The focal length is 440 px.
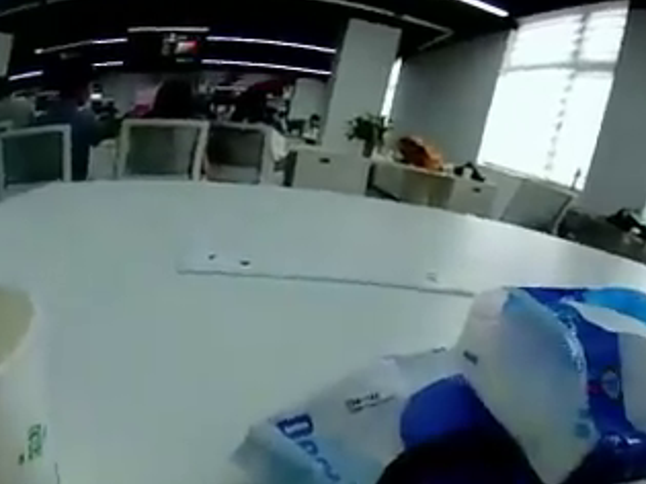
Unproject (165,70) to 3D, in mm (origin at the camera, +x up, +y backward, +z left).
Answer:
(1507, -3301, 1359)

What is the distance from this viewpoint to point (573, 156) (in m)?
3.242

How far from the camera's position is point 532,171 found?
12.377 ft

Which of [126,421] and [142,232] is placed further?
[142,232]

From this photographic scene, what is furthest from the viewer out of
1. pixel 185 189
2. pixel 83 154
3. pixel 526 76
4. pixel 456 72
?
pixel 456 72

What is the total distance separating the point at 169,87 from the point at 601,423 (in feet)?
9.474

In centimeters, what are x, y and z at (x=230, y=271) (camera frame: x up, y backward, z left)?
(-2.5, -40.4, 8.7)

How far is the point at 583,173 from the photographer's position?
3.091m

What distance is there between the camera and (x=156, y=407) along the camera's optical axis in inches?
7.88

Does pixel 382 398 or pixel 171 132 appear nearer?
pixel 382 398

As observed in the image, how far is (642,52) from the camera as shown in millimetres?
2511

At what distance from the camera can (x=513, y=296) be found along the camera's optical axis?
167 millimetres

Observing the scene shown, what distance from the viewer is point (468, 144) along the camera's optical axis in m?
4.807

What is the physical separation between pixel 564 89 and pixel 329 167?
7.637ft

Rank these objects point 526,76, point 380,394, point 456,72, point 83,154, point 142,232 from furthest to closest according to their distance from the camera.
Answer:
point 456,72, point 526,76, point 83,154, point 142,232, point 380,394

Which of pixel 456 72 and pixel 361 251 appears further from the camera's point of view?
pixel 456 72

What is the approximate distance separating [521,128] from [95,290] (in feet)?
14.722

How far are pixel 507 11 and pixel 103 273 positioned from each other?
5.295m

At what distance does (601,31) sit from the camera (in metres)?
3.067

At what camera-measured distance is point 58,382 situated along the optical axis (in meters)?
0.207

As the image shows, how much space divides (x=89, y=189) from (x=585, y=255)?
115.2cm

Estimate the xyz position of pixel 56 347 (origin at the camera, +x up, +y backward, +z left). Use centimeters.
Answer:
(-5.3, -24.0, 17.8)

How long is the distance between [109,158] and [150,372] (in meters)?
2.595
